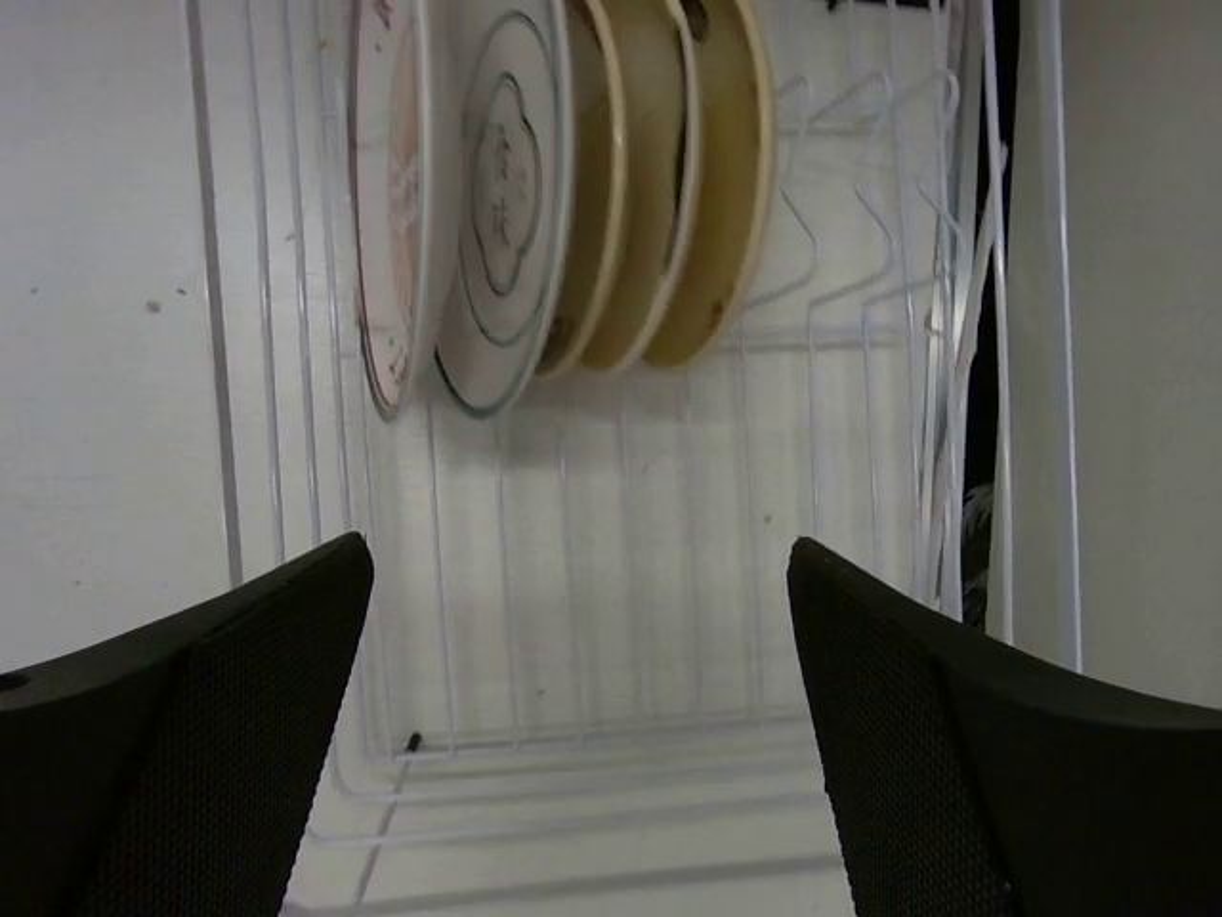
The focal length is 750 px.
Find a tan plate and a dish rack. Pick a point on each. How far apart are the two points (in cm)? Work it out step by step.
Tan plate: at (736, 71), depth ≈ 24.0 cm
Dish rack: at (579, 667), depth ≈ 38.0 cm
Offset across the image ≈ 23.6 cm
Depth offset = 38.0 − 24.0 = 14.0 cm
Distance = √(offset across the image² + depth offset²) = √(23.6² + 14.0²) = 27.4 cm
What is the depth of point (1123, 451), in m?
0.326
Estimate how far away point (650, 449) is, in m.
0.379
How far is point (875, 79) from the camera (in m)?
0.380
